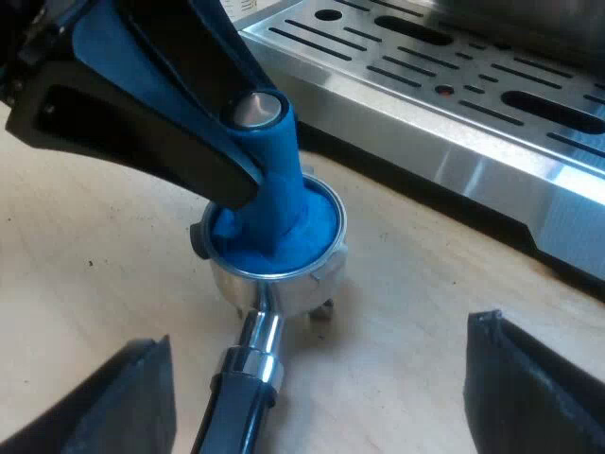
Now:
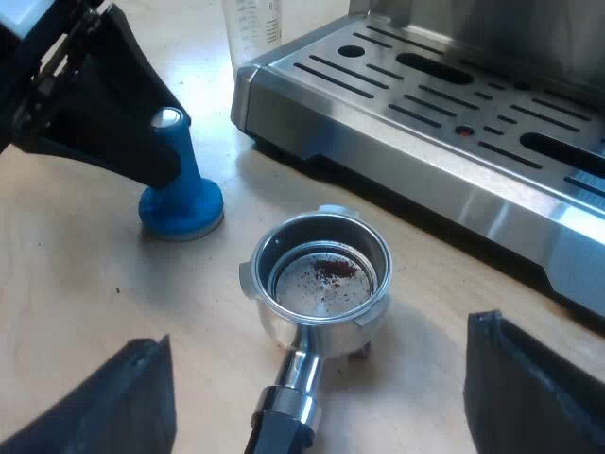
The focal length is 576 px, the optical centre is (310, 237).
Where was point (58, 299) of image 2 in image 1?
[27, 272]
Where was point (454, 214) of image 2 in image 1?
[431, 173]
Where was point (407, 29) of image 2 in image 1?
out of view
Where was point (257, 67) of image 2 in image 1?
hidden
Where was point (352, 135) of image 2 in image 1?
[328, 98]
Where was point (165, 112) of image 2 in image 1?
moved
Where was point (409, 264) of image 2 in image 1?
[390, 229]
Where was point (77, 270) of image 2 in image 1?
[48, 243]
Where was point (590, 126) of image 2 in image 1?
[572, 82]
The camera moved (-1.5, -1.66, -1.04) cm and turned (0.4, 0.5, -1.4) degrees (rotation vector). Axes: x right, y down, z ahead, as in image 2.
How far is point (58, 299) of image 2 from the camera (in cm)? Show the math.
In image 1: (27, 272)
Lens distortion: small
Without the rotation = (27, 272) rotated by (-0.4, -0.5, 1.4) degrees = (20, 269)
Disparity in x = 20 − 58 = -38 px
Pixels from centre = 20 − 310 = -290 px
Depth = (focal length × move right − pixels from centre × move ahead) ÷ disparity = (576 × (-1.5) − (-290) × (-1.04)) ÷ (-38) = (-864 − 301.6) ÷ (-38) = -1165.6 ÷ (-38) = 30.7 cm
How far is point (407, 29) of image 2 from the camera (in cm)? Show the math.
In image 1: out of view, so can't triangulate
Depth ≈ 42.8 cm
